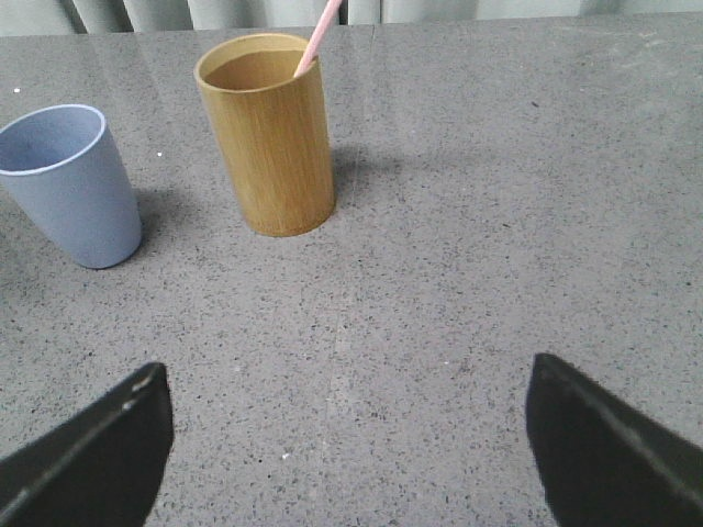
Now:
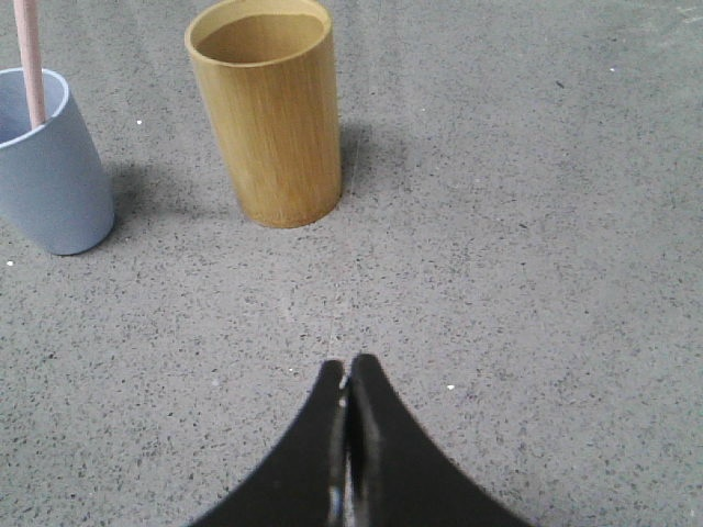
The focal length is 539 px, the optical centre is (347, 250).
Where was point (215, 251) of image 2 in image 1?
[232, 260]
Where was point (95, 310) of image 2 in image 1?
[127, 313]
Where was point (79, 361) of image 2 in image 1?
[115, 357]
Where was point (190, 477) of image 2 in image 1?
[219, 447]
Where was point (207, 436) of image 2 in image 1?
[232, 413]
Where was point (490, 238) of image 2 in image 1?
[477, 237]
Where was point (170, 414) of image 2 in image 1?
[199, 397]
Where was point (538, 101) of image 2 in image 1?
[516, 120]
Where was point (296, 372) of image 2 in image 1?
[308, 357]
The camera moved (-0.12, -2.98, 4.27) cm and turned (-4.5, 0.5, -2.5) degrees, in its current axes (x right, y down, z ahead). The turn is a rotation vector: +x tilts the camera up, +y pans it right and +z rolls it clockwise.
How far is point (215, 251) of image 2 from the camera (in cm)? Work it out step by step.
Same point in image 1: (232, 260)
Lens distortion: small
With the camera's turn undone = (232, 260) rotated by (4.5, -0.5, 2.5) degrees = (227, 212)
Disparity in y = 212 − 251 = -39 px
Pixels from centre = 212 − 250 = -38 px
Depth = (focal length × move down − pixels from centre × move ahead) / disparity = (539 × (-2.98) − (-38) × 4.27) / (-39) = (-1606.22 − (-162.26)) / (-39) = -1443.96 / (-39) = 37.0 cm
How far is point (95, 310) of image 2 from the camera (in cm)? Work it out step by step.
Same point in image 1: (127, 313)
Lens distortion: small
With the camera's turn undone = (127, 313) rotated by (4.5, -0.5, 2.5) degrees = (121, 261)
Disparity in y = 261 − 310 = -49 px
Pixels from centre = 261 − 250 = 11 px
Depth = (focal length × move down − pixels from centre × move ahead) / disparity = (539 × (-2.98) − 11 × 4.27) / (-49) = (-1606.22 − 46.97) / (-49) = -1653.19 / (-49) = 33.7 cm
